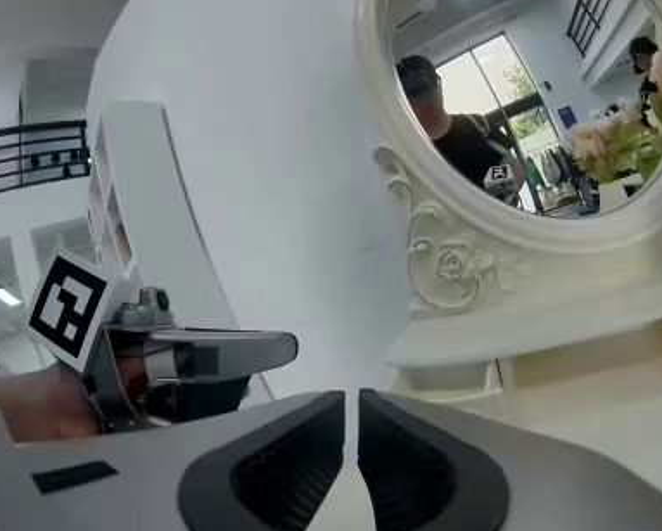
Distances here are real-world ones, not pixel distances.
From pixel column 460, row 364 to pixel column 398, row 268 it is 22 cm.
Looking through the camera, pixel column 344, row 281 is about 57 cm away.
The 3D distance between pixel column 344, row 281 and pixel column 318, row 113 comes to 36 cm.
